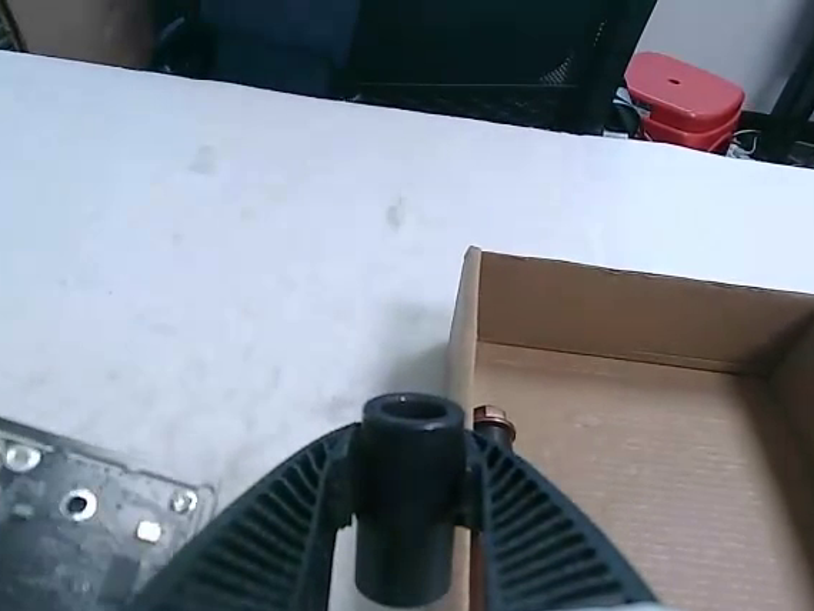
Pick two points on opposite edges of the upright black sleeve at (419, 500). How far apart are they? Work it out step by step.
True size ≈ 2.0 cm
Endpoints: (354, 500), (461, 500)
Size in the image = 461 - 354 = 107 px
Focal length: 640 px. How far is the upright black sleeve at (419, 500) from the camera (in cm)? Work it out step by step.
Depth = focal length * true size / size in the image = 640 * 2.0 / 107 = 12.0 cm
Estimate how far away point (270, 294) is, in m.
0.286
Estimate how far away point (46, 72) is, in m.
0.398
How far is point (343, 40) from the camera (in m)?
0.600
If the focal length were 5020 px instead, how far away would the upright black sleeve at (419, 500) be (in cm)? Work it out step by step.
Depth = focal length * true size / size in the image = 5020 * 2.0 / 107 = 93.8 cm
